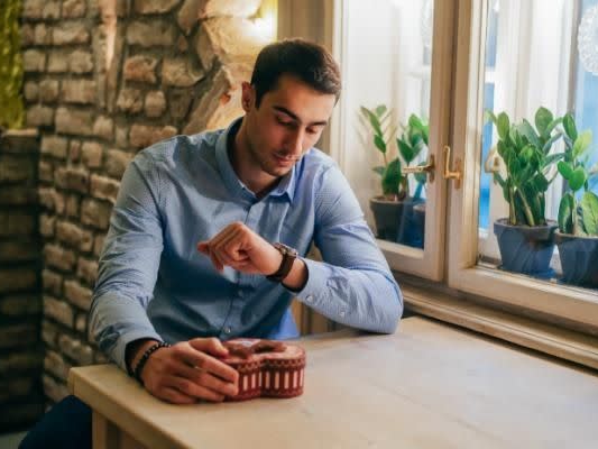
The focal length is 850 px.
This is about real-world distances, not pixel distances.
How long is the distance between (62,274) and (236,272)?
1.64 meters

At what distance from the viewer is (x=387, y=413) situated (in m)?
1.45

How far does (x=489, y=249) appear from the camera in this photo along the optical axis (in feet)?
6.94

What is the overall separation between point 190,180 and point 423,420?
853mm

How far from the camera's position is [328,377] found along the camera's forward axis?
1637mm

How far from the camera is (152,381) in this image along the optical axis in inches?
59.3

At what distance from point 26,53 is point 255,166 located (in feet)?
6.15

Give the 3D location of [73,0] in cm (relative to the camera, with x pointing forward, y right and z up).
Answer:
(310, -82, 82)

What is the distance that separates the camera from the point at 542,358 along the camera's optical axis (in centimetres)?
181

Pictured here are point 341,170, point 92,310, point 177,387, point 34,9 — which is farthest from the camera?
point 34,9

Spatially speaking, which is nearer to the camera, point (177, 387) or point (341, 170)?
point (177, 387)

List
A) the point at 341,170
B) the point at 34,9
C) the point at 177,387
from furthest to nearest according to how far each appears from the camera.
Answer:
the point at 34,9
the point at 341,170
the point at 177,387

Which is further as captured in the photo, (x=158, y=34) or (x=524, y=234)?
(x=158, y=34)

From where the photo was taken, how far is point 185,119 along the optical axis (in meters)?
2.56

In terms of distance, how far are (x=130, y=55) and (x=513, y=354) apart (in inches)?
64.3

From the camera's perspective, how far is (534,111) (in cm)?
201

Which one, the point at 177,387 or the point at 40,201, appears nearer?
the point at 177,387

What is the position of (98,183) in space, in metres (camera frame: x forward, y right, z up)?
(3.05, -0.72, 0.15)

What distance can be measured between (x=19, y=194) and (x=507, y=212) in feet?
7.34

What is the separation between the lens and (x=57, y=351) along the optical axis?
3516mm

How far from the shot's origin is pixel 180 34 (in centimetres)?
256

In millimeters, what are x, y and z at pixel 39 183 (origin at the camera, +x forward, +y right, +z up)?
(3573, -1092, 173)

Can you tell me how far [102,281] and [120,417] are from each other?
1.28 feet
